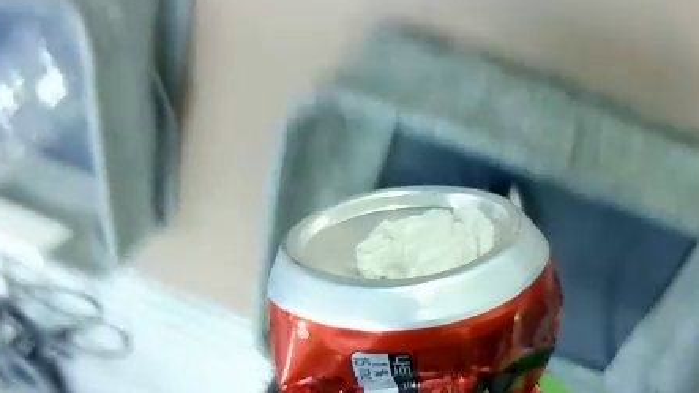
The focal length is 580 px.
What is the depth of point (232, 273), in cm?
45.3
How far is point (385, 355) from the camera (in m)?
0.086
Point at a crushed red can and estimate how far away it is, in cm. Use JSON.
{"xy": [407, 376], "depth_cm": 8.8}
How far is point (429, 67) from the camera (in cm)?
27.3
